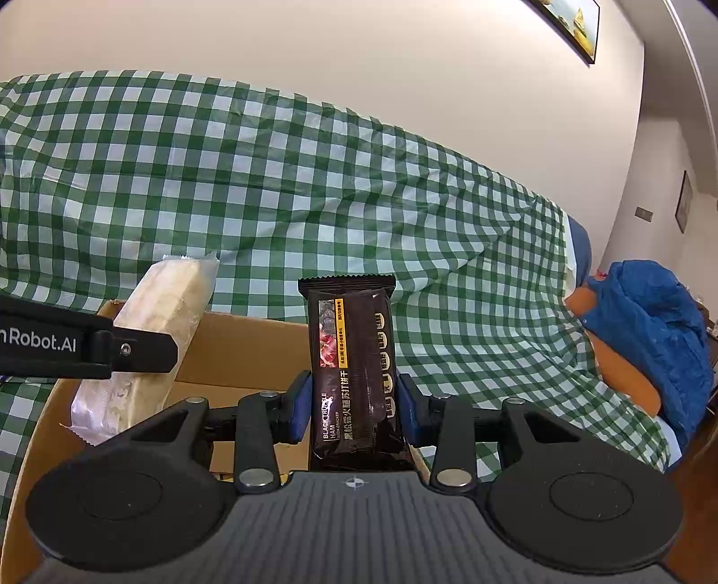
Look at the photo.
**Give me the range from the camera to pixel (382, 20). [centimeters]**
63.0 centimeters

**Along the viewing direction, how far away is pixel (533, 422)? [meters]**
0.078 meters

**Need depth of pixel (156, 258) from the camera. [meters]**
0.498 meters

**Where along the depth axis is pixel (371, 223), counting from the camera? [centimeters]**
67.1 centimeters

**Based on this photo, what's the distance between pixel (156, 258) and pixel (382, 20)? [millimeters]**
770 millimeters

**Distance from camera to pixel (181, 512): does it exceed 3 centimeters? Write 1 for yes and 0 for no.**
1

